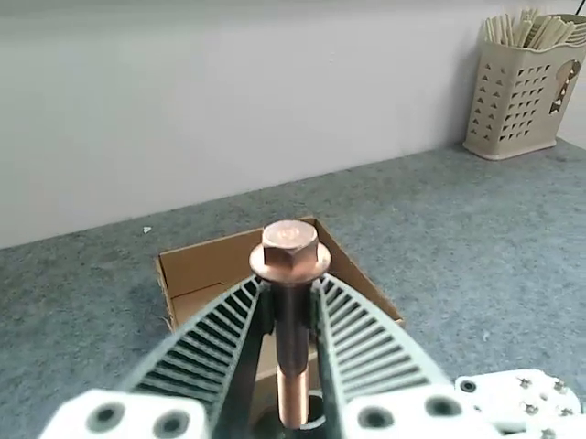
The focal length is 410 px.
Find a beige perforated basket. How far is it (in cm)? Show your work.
Pixel: (526, 84)
Opposite edges: (513, 156), (533, 51)
Size in pixels = √((533 - 513)² + (156 - 51)²) = 107 px
Actual size ≈ 15.8 cm
Depth = focal length × actual size / size in pixels = 410 × 15.8 / 107 = 60.5 cm
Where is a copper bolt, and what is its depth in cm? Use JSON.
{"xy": [289, 260], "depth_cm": 11.1}
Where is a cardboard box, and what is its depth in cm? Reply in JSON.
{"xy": [198, 272], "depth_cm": 38.1}
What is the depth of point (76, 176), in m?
0.443
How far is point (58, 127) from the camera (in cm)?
41.1
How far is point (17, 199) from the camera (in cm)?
42.9
